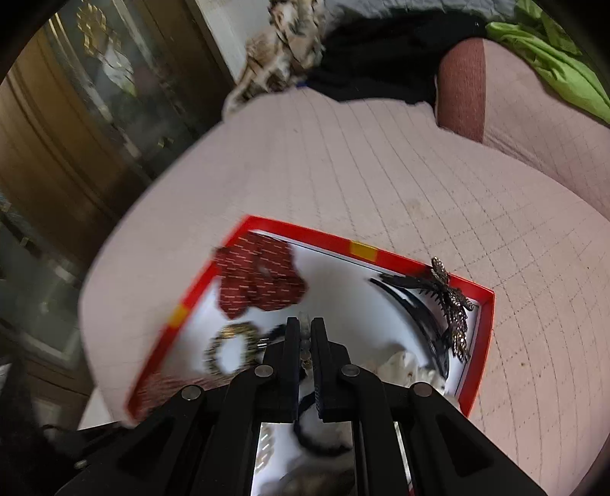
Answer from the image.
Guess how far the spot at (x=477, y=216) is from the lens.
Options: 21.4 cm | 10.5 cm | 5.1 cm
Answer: 21.4 cm
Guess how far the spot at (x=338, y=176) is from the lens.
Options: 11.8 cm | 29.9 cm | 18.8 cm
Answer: 29.9 cm
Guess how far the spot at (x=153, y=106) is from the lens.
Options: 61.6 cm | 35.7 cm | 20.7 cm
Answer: 61.6 cm
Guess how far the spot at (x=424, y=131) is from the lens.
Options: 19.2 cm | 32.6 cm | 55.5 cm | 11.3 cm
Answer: 32.6 cm
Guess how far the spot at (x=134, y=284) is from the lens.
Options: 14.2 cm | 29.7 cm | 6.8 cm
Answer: 29.7 cm
